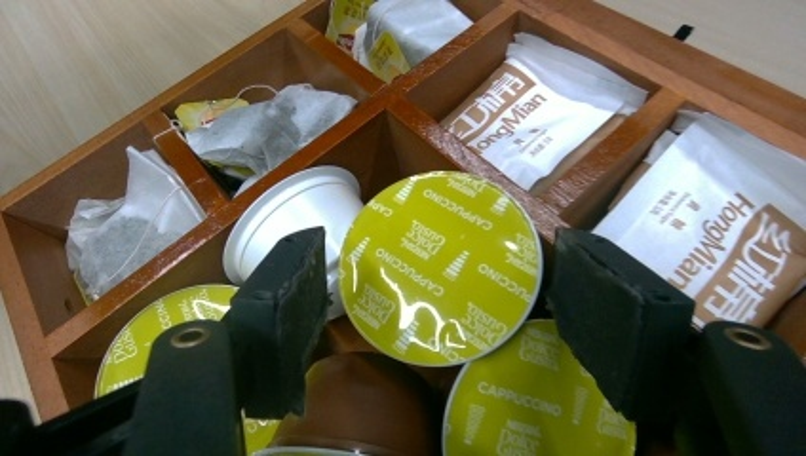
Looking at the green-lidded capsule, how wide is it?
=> Approx. 51 millimetres
